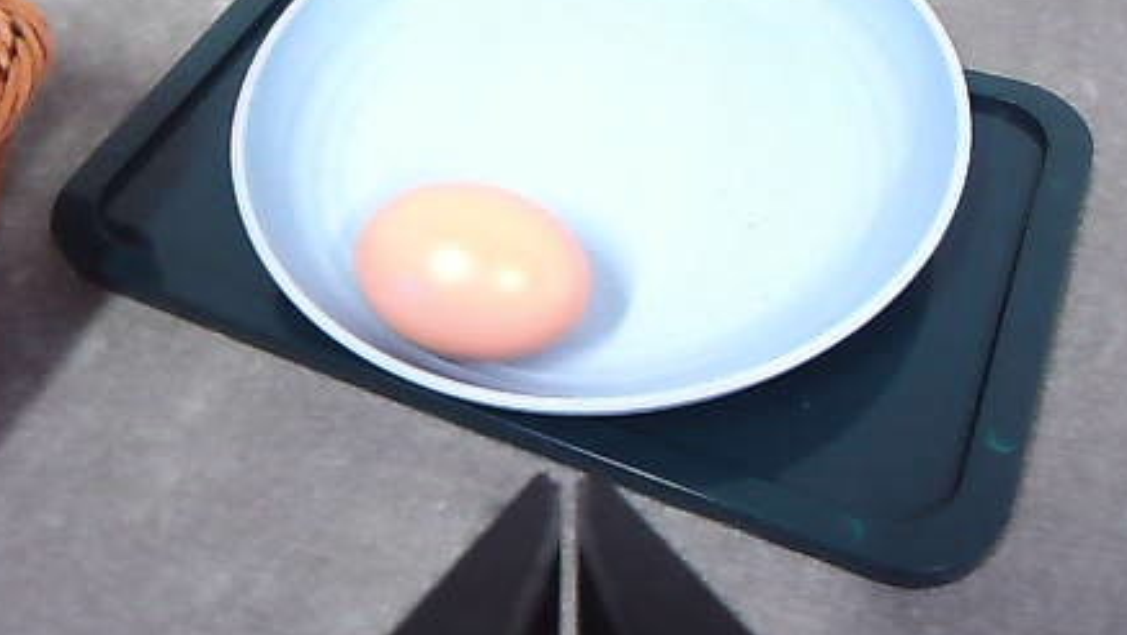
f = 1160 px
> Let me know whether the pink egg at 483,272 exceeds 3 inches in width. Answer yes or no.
no
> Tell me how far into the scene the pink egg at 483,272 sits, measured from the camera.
10.7 inches
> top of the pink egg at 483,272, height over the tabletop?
1.8 inches
